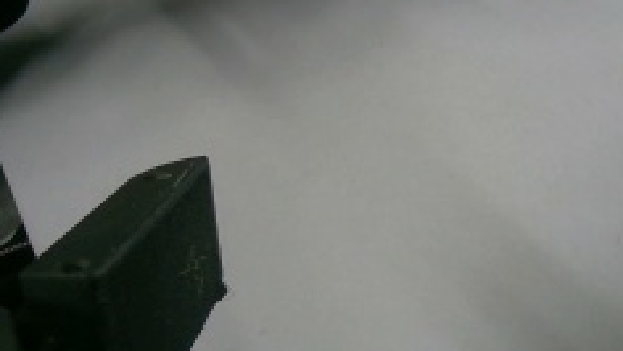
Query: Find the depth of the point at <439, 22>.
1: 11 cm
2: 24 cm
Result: 2: 24 cm
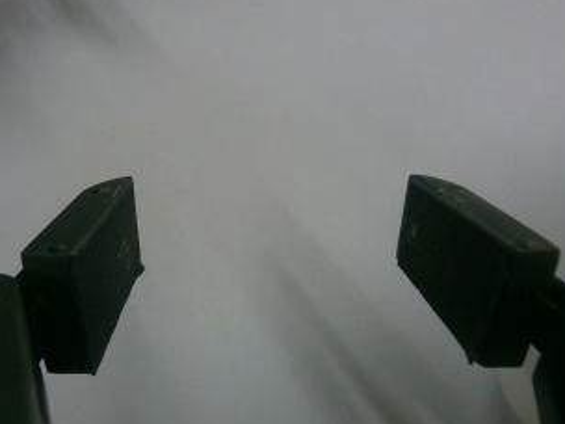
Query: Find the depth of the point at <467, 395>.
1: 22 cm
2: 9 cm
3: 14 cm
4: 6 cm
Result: 3: 14 cm
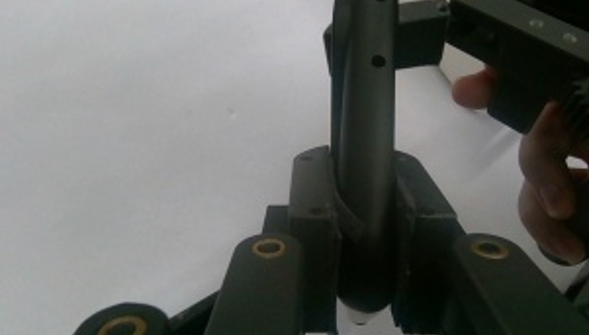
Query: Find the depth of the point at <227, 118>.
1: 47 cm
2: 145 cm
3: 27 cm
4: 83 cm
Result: 3: 27 cm
